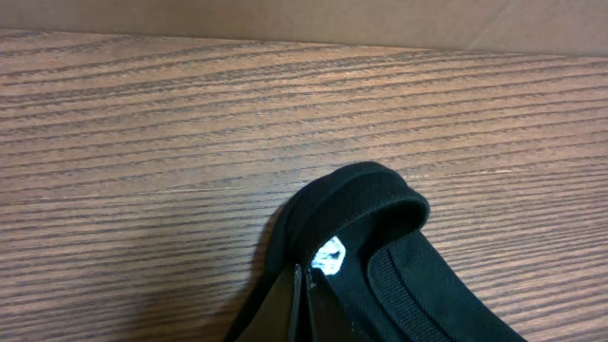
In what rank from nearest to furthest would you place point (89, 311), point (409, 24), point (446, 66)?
point (89, 311)
point (409, 24)
point (446, 66)

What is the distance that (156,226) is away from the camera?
12.2 centimetres

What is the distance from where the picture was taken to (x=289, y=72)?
0.537 feet

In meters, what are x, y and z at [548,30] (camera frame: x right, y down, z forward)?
(0.151, -0.087, 0.189)

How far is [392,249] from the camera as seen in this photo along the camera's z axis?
0.13 meters

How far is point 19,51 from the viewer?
13.9cm

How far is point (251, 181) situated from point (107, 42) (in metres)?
0.10

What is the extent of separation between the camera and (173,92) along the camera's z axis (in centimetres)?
14.6

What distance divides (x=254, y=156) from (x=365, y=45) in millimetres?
97

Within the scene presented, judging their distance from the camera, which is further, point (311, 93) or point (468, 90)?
point (468, 90)

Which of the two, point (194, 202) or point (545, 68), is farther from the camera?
point (545, 68)

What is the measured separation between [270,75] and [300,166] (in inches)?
2.09

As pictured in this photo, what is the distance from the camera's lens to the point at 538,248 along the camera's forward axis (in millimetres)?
151

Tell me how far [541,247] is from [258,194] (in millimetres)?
141

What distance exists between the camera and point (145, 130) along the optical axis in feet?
0.45

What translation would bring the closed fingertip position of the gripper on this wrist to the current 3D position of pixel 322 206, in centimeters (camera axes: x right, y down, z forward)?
(0.8, -2.0, 3.1)

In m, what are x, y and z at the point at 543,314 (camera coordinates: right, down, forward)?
(0.108, 0.065, 0.138)

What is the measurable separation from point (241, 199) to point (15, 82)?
0.367 ft

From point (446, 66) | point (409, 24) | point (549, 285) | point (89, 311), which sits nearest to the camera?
point (89, 311)

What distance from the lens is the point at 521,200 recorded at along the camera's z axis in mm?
160

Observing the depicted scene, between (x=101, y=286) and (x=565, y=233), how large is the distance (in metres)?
0.21

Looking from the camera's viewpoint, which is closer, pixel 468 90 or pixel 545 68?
pixel 468 90

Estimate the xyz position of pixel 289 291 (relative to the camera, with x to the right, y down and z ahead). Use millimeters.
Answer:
(-4, 29, 74)

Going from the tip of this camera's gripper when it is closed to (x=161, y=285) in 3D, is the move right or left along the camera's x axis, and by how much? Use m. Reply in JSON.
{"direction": "left", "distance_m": 0.052}

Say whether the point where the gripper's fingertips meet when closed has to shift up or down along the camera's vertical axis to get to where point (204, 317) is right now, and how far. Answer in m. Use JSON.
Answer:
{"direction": "down", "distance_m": 0.020}

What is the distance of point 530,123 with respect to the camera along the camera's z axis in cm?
18.3

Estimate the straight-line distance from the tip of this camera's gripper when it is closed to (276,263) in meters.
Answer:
0.03
